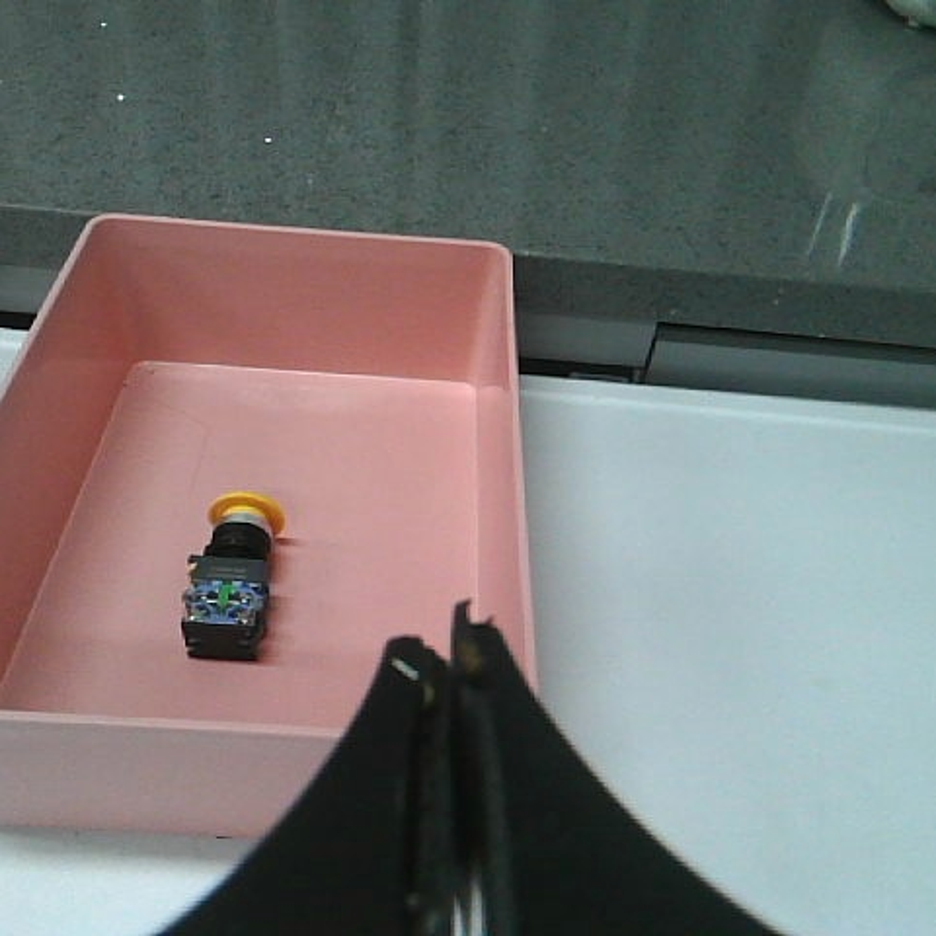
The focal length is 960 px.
To bring the tool in line with the yellow cap, nudge it left.
Looking down the gripper's axis, the fingertips are behind the yellow cap by 339mm.
